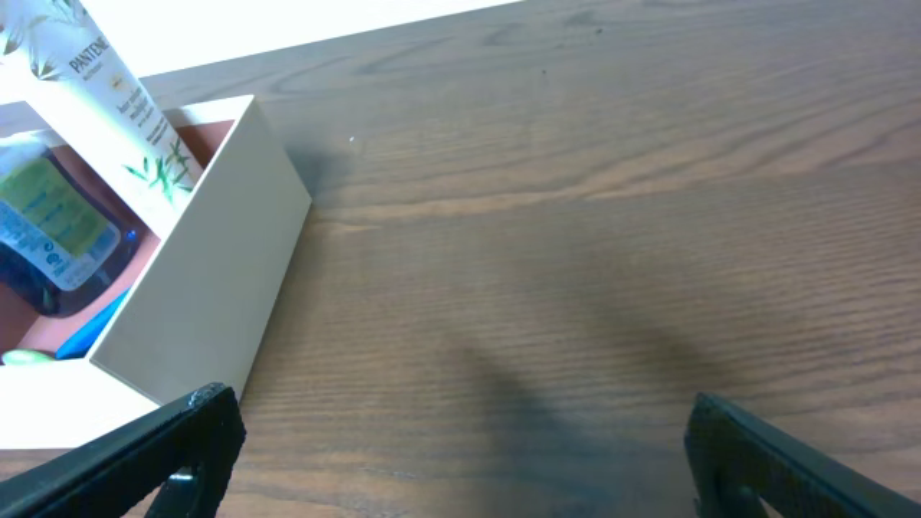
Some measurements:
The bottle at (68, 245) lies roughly 34.0 cm from the fingertips.
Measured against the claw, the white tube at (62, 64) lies left.
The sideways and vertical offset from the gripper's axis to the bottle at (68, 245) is 26.2 cm to the left and 5.0 cm down.
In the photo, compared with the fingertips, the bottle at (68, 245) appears higher.
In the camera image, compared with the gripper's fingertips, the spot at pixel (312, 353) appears higher.
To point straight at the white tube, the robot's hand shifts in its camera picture up.
